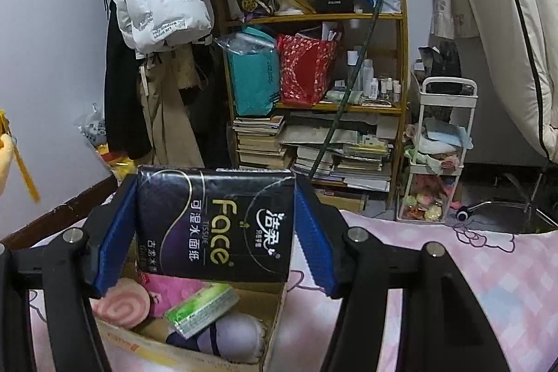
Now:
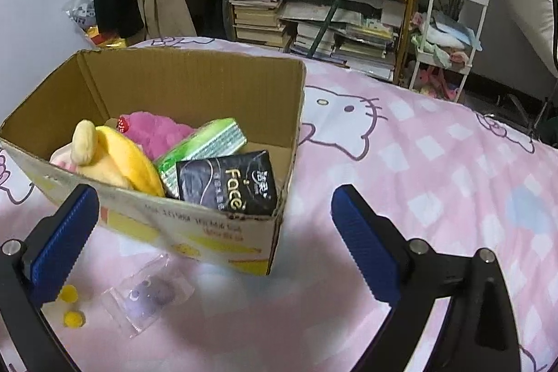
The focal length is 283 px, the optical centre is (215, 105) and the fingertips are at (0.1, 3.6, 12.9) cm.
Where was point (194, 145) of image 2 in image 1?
[199, 304]
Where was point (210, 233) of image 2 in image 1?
[216, 367]
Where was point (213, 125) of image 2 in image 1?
[214, 288]
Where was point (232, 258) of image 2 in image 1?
out of view
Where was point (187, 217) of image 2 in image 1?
[199, 359]
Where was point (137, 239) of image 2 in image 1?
[158, 363]
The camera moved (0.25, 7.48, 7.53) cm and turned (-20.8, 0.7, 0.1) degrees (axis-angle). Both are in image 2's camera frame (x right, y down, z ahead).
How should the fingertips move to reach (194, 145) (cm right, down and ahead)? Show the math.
Same point in image 1: (199, 304)
Lens distortion: too large to triangulate
Depth by eye ≈ 21.3 cm
Right of the camera = (x - centre x) * depth / focal length = (194 - 215) * 21.3 / 283 = -1.6 cm
Down from the camera = (y - centre y) * depth / focal length = (145 - 105) * 21.3 / 283 = 3.0 cm
Offset = (right, down, depth) - fingertips = (-1.6, 3.0, 21.3) - (0.1, 3.6, 12.9) = (-1.7, -0.6, 8.4) cm
Between the fingers? no
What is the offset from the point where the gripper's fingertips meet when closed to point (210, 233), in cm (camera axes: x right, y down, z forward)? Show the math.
Same point in image 1: (216, 367)
Lens distortion: too large to triangulate
Depth by eye ≈ 15.5 cm
Right of the camera ≈ -0.3 cm
Down from the camera ≈ 7.5 cm
Offset = (right, down, depth) - fingertips = (-0.3, 7.5, 15.5) - (0.1, 3.6, 12.9) = (-0.4, 3.9, 2.6) cm
Between the fingers? no
